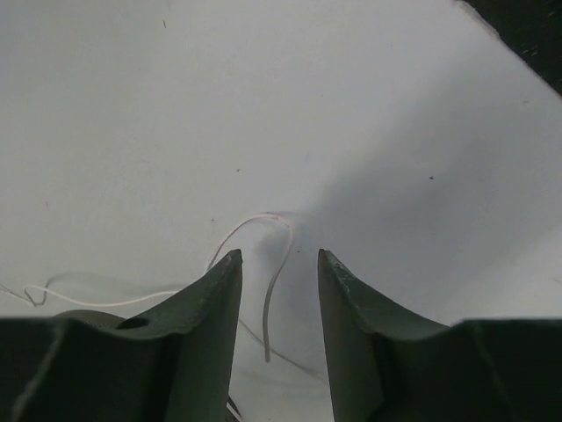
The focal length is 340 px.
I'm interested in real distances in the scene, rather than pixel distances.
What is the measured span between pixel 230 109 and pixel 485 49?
0.317ft

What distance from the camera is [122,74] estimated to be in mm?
156

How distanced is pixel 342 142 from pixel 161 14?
90mm

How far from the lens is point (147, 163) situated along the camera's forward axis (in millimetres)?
175

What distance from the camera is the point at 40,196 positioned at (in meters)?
0.214

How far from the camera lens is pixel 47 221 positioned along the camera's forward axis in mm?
223

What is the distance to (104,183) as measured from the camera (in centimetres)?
19.1

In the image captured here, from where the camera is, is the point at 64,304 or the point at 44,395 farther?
the point at 64,304

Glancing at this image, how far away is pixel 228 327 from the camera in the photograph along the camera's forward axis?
105mm

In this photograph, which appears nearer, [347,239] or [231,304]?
[231,304]

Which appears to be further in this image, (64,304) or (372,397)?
(64,304)

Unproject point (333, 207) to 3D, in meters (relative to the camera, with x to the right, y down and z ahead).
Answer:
(0.022, -0.003, 0.154)

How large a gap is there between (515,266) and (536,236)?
1.6 centimetres

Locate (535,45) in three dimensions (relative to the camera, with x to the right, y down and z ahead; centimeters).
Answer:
(7.9, -5.3, 10.7)

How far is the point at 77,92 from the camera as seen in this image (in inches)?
6.62

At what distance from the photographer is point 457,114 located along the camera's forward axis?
4.81 inches

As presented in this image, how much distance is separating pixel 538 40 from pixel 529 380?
0.118m

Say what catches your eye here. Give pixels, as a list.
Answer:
- thin white cable [265, 319]
